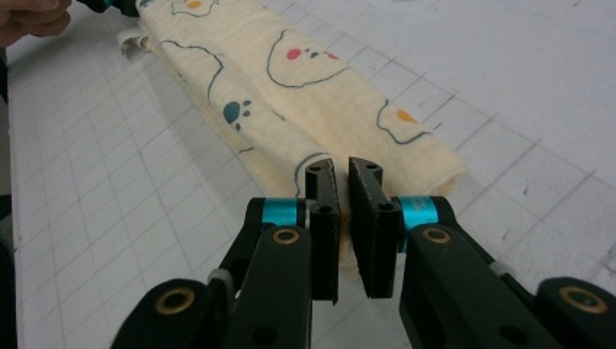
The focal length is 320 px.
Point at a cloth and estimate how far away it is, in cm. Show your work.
Position in the image: (295, 112)
Edge pixels: (243, 159), (327, 52)
Size in the image = sqrt((327 - 243)^2 + (159 - 52)^2) = 136 px
Actual size ≈ 7.2 cm
Depth = focal length * actual size / size in the image = 320 * 7.2 / 136 = 16.9 cm
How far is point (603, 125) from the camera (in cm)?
11.4
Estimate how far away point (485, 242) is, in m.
0.11
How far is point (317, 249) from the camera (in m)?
0.08
